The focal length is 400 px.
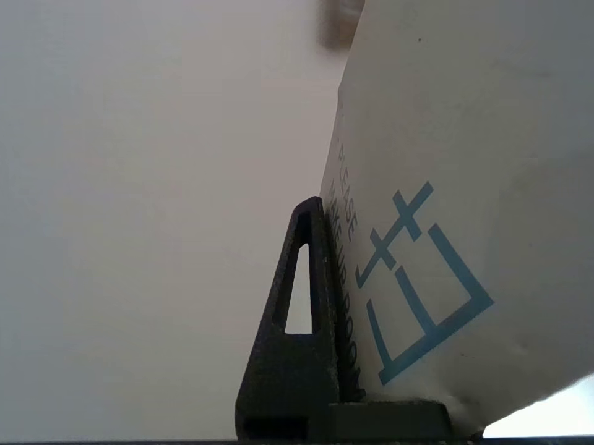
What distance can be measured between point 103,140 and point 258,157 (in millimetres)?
162

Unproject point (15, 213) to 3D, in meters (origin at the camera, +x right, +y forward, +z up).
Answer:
(-0.275, 0.394, 0.009)

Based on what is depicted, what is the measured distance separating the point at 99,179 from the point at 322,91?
0.254 metres

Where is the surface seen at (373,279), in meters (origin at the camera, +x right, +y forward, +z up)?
(0.016, 0.083, -0.012)

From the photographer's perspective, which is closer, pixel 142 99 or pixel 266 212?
pixel 142 99

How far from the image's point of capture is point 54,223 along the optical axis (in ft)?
1.361

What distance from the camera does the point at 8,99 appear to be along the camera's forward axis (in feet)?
1.116

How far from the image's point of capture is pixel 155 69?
1.223ft

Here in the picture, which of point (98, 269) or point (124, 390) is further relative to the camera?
point (124, 390)

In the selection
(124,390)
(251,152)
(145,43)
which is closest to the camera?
(145,43)

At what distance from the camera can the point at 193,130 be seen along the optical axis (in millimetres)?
419

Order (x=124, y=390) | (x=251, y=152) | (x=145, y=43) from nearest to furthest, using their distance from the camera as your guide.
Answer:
(x=145, y=43)
(x=251, y=152)
(x=124, y=390)

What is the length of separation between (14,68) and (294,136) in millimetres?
270

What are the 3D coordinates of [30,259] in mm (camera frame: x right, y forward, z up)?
(-282, 425, -40)

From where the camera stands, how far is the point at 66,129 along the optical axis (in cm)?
37.1

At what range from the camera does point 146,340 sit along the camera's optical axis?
0.557m

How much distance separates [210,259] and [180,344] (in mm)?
156

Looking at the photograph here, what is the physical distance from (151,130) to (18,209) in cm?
14.9

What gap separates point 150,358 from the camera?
22.76 inches

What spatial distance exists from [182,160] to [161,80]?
3.39 inches

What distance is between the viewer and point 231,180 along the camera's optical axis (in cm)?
47.0

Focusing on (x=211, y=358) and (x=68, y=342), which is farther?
(x=211, y=358)

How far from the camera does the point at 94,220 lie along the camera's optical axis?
16.96 inches
